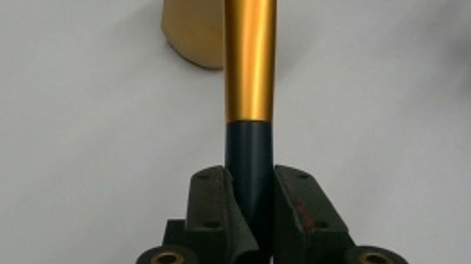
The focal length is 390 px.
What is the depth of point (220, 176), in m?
0.09
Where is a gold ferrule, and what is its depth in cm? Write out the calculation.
Position in the image: (250, 96)
Endpoints: (225, 44), (274, 44)
Size in pixels = 274 − 225 = 49 px
True size ≈ 1.1 cm
Depth = focal length × true size ÷ size in pixels = 390 × 1.1 ÷ 49 = 8.8 cm
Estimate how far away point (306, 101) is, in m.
0.28
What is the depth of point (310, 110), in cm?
27.8
